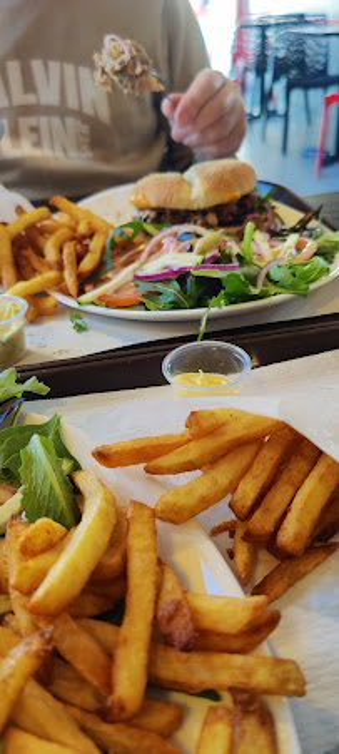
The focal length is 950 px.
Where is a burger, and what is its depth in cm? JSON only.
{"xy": [204, 196], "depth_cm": 84.6}
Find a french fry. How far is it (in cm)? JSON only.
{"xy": [207, 667], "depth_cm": 42.0}
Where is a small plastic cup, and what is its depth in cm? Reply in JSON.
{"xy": [206, 368], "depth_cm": 60.9}
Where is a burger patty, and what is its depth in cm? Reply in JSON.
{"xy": [217, 214], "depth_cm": 86.0}
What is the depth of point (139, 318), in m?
0.703
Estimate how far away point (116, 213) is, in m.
0.937
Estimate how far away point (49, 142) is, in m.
0.990
